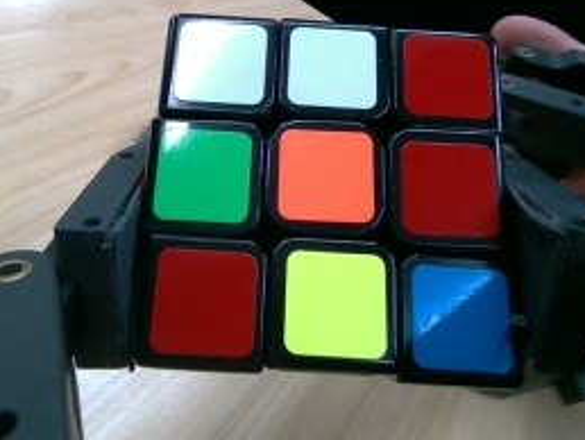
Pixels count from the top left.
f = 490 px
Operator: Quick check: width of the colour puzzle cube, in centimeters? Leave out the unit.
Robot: 5.9
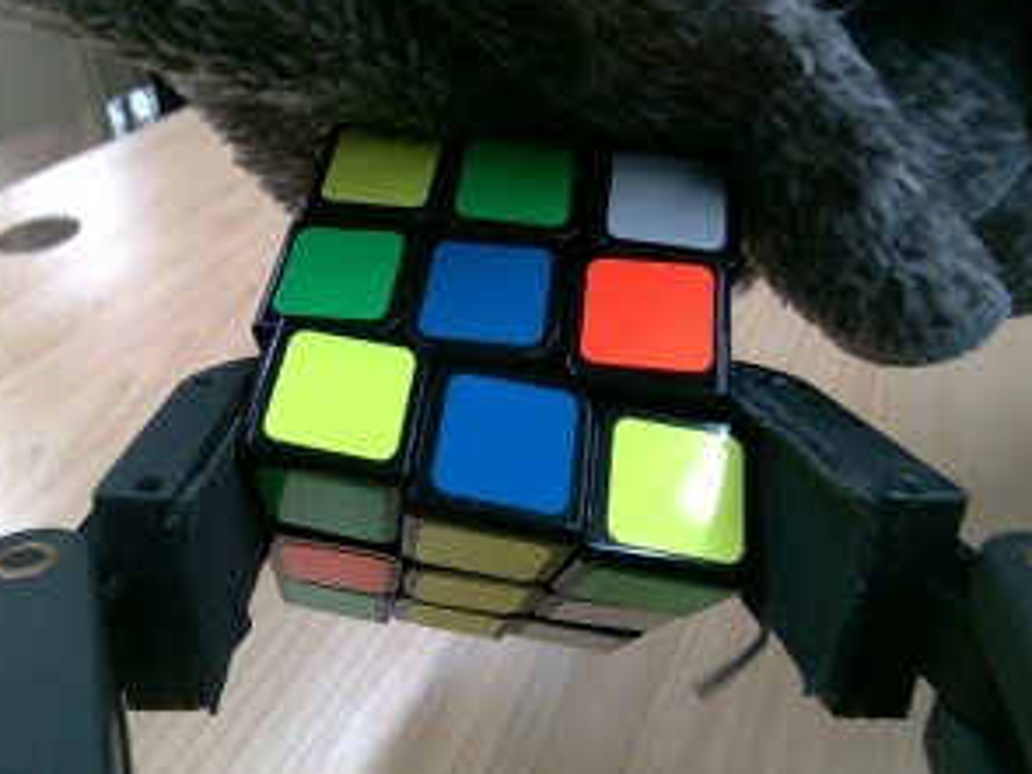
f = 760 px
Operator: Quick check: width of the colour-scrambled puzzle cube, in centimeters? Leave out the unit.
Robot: 5.3
